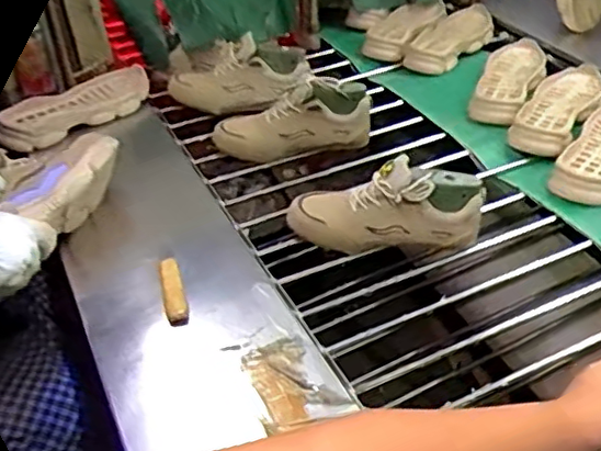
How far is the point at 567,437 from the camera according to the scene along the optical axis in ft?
1.719

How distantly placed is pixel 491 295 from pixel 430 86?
43.0cm

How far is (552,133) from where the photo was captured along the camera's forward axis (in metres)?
1.116

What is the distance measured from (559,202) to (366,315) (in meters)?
0.424

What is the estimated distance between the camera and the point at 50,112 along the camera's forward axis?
44.52 inches

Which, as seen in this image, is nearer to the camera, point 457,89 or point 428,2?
point 457,89

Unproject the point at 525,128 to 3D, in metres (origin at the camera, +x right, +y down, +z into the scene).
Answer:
(0.383, -0.164, 1.125)

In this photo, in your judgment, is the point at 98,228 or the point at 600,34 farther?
the point at 600,34

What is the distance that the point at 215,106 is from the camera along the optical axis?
48.16 inches

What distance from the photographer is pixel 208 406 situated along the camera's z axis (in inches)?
29.01

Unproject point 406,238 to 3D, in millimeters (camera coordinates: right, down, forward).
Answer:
(144, 18, 906)

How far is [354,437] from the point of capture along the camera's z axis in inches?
17.27

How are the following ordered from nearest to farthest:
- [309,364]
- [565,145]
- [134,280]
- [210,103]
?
[309,364]
[134,280]
[565,145]
[210,103]

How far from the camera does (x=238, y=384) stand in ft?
2.425

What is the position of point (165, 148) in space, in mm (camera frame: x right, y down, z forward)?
(-241, -136, 1187)

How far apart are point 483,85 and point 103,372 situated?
828mm

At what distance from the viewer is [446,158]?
1.106 meters

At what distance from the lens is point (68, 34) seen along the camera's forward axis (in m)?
1.186

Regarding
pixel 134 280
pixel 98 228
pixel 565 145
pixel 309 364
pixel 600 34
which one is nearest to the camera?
pixel 309 364

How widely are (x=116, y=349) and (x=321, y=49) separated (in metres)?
0.826

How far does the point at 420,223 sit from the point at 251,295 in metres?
0.252

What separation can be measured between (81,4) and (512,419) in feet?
3.225

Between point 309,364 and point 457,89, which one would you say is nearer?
point 309,364
